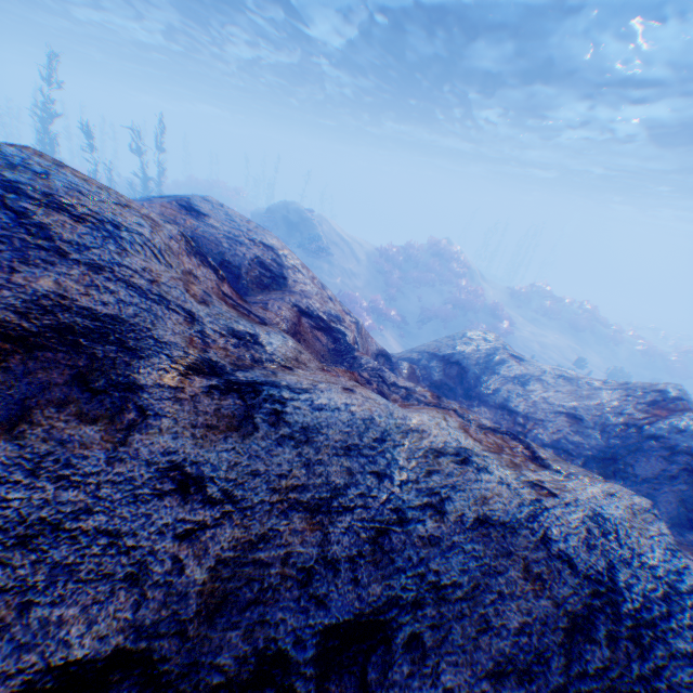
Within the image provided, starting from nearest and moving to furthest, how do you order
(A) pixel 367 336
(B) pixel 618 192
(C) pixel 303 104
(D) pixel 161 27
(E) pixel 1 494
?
1. (E) pixel 1 494
2. (A) pixel 367 336
3. (D) pixel 161 27
4. (C) pixel 303 104
5. (B) pixel 618 192

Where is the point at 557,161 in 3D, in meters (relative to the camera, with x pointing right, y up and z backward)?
(18.89, 16.56, -31.08)

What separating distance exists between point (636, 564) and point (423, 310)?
19.0 metres

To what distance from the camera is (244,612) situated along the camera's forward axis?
1699mm

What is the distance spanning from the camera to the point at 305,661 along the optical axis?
166 centimetres

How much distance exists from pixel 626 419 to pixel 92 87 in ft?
266

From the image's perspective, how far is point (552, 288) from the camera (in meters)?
53.6

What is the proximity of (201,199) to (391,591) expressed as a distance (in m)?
5.17

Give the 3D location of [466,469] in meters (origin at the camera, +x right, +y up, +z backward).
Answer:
(0.85, -0.87, -2.46)

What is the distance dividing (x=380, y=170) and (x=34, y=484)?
87.3 meters

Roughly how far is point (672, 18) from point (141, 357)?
55.5 feet

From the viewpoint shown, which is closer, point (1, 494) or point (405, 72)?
point (1, 494)

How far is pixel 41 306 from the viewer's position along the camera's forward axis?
189 cm

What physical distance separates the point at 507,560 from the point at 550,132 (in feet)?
97.0

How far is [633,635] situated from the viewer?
5.89ft

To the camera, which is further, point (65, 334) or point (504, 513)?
point (504, 513)

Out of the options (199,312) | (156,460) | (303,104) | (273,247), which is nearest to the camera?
(156,460)

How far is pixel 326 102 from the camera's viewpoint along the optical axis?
1177 inches

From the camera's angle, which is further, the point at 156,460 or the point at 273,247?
the point at 273,247

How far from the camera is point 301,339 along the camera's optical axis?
4168mm

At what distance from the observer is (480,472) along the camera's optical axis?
2445 millimetres

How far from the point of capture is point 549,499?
2.49m

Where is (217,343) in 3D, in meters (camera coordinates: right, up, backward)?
(-0.95, 0.02, -2.53)
